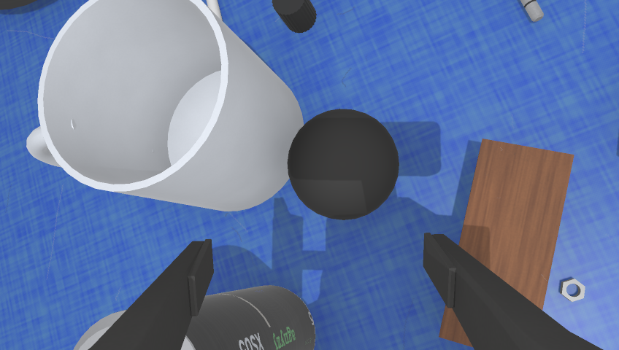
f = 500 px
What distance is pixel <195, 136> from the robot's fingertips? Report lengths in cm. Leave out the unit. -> 18.8
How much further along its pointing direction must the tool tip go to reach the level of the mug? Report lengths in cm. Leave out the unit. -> 17.0
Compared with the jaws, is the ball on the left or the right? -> right
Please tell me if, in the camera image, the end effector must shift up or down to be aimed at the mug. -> up
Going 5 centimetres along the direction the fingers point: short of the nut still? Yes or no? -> yes
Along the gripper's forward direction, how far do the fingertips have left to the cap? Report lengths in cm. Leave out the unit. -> 16.3
